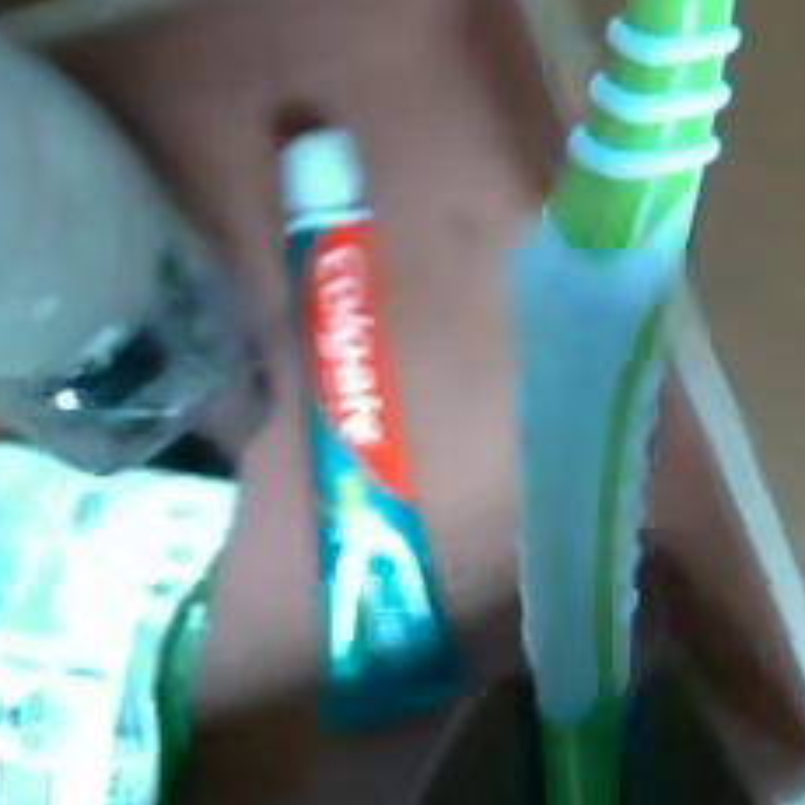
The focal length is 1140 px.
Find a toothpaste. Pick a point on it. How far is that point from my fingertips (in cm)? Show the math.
Where the fingertips would meet: at (540, 723), depth ≈ 9.5 cm
Toothpaste: at (390, 656), depth ≈ 28.1 cm
Ahead = object depth − fingertip depth = 28.1 − 9.5 = 18.6 cm
Right of the fingertips ≈ -3.9 cm
Down from the fingertips ≈ 4.9 cm
Total distance = √(ahead² + right² + down²) = √(18.6² + (-3.9)² + 4.9²) = 19.6 cm
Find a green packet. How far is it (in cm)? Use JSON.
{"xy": [64, 736], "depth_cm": 24.7}
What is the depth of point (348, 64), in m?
0.298
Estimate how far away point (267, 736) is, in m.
0.286
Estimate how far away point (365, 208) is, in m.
0.295
